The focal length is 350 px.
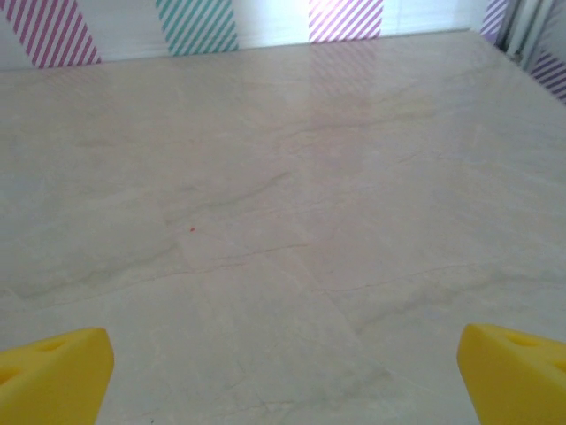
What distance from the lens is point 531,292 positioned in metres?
0.18

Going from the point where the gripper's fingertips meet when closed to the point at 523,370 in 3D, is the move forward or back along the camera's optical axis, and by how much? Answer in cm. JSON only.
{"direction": "back", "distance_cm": 2.3}

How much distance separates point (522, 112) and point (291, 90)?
20.6 cm

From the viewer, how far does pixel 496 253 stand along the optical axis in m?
0.20

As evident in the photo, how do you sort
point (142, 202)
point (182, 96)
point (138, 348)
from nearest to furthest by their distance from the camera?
point (138, 348) < point (142, 202) < point (182, 96)

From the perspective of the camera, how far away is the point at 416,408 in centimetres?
14.6

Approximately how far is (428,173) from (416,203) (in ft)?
0.11

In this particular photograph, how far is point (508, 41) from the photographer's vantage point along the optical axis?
0.42 meters

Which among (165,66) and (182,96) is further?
(165,66)

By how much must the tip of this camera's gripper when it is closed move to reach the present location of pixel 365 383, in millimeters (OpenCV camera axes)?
(37, 41, 61)

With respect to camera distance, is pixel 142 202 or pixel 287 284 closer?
pixel 287 284

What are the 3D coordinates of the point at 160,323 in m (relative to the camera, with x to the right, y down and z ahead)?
(-0.062, 0.057, 0.181)

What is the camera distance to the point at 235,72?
0.39 metres

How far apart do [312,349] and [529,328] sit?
10.5 cm

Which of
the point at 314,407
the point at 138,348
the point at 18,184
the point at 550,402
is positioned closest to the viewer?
the point at 550,402

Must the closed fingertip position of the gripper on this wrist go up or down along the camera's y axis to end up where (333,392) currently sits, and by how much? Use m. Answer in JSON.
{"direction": "down", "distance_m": 0.044}

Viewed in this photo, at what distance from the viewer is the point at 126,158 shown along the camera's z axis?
0.940ft

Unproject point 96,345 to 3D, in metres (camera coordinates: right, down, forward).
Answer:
(-0.046, 0.033, 0.087)

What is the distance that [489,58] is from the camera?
1.217 ft

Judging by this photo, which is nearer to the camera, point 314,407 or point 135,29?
point 314,407

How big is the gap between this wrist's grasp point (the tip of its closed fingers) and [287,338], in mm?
83

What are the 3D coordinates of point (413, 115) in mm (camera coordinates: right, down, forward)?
(118, -86, 303)

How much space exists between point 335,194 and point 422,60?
0.24 meters

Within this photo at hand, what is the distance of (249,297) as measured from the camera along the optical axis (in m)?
0.19

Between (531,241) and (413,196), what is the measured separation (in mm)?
72

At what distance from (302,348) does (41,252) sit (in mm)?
177

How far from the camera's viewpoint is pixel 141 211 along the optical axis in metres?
0.24
